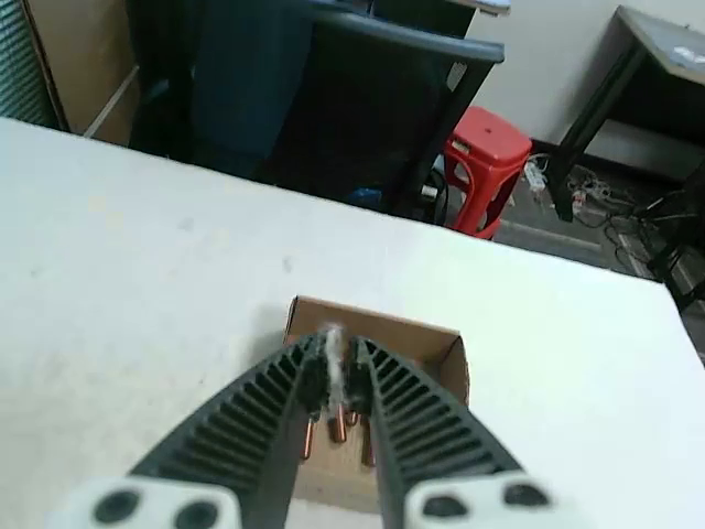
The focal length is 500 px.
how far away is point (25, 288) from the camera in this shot 17.0 in or so.
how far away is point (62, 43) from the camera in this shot 51.6 in or so.
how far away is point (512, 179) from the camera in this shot 74.5 in or so.
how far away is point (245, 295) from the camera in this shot 19.2 in or so.
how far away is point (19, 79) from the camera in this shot 44.5 in or so.
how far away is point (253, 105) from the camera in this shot 23.4 in or so.
